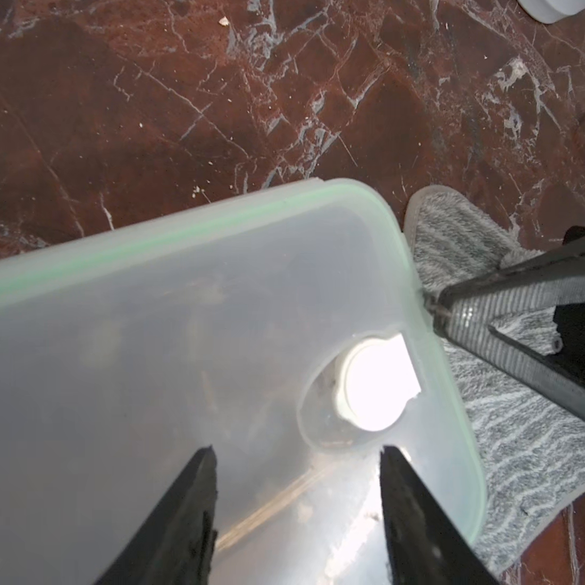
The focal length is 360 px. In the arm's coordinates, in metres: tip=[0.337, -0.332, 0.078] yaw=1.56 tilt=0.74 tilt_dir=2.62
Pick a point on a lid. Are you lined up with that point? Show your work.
Lid: pixel (119, 360)
Going straight down, the gripper lands at: (223, 403)
Offset right in the image ≈ -0.046 m
Offset up in the image ≈ 0.021 m
Image right, in the arm's axes = (cos(yaw), sin(yaw)) = (cos(1.56), sin(1.56)) = (0.011, 1.000)
Image up, in the arm's axes = (-sin(yaw), cos(yaw)) = (-1.000, 0.011)
Move = offset right × image right + offset up × image up = -0.046 × (0.011, 1.000) + 0.021 × (-1.000, 0.011) = (-0.022, -0.046) m
Target = tip + move = (0.337, -0.332) + (-0.022, -0.046) = (0.315, -0.378) m
Length of the move = √((-0.022)² + (-0.046)²) = 0.051 m
Lined up (within 0.02 m)? 0.051 ≥ 0.02, so no
